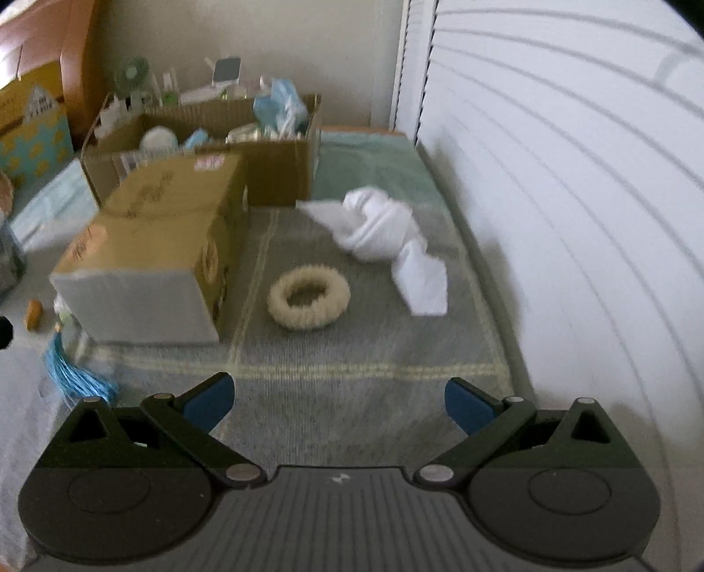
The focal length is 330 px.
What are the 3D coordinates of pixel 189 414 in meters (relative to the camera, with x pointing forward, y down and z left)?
(0.089, 0.034, 0.048)

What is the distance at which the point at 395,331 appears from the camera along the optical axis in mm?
184

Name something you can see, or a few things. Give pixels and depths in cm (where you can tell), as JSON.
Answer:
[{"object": "knotted white cloth", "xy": [387, 240], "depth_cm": 18.5}, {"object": "cream fluffy ring", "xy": [309, 298]}, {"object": "open cardboard box", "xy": [273, 154], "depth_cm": 22.6}]

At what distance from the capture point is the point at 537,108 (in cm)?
15.5

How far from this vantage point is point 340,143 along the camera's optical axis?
0.364m

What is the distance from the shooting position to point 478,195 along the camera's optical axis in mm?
260

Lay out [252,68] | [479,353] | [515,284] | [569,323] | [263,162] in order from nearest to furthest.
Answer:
[569,323] < [479,353] < [515,284] < [263,162] < [252,68]

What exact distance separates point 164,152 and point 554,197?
0.279 meters

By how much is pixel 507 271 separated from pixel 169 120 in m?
0.393

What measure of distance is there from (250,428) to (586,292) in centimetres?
17.8

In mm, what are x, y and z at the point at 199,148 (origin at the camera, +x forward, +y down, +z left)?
(215, -121, 114)

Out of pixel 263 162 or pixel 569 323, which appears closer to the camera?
pixel 569 323

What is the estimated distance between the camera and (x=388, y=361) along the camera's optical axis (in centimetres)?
17.3

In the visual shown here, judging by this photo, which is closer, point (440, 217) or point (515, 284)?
point (515, 284)

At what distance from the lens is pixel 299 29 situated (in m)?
0.653

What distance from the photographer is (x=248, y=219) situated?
0.249 m

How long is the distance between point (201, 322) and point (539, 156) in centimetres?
21.9

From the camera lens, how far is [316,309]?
17.4 cm
